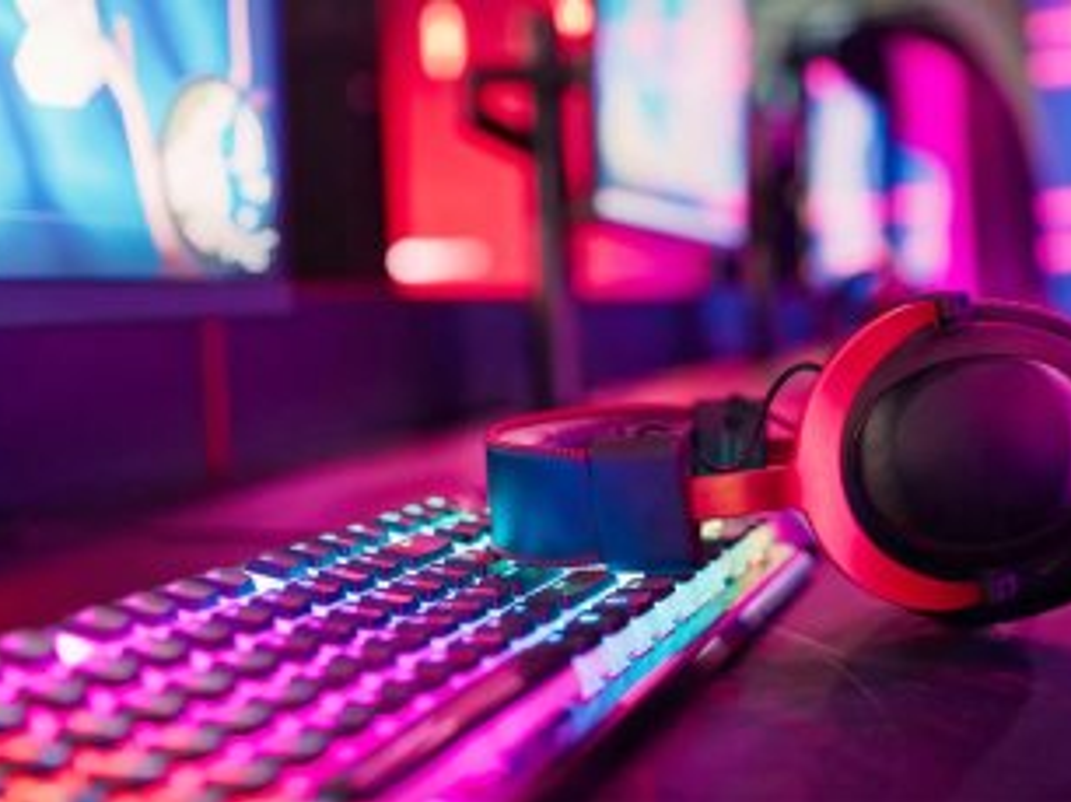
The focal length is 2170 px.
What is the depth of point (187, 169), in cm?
98.0
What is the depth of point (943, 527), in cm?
69.2
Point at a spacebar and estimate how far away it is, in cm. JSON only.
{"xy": [449, 723], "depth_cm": 58.5}
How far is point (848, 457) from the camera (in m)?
0.703
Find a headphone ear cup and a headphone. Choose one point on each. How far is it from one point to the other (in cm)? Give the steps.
Headphone ear cup: at (995, 460), depth ≈ 68.5 cm
Headphone: at (880, 464), depth ≈ 69.7 cm
Offset in the image plane ≈ 3.4 cm
Depth offset = 69.7 - 68.5 = 1.2 cm
Straight-line distance = √(offset in the image plane² + depth offset²) = √(3.4² + 1.2²) = 3.6 cm
